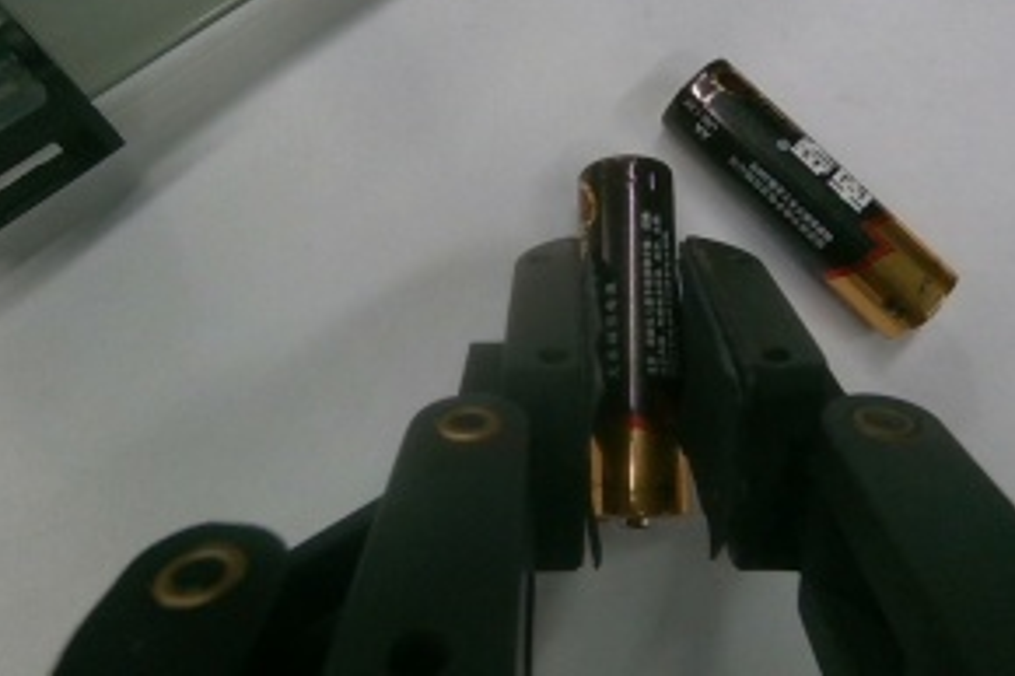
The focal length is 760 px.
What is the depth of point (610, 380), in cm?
8.8
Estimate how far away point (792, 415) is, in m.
0.070
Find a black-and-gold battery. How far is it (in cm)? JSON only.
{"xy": [638, 474], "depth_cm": 8.5}
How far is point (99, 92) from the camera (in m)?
0.113
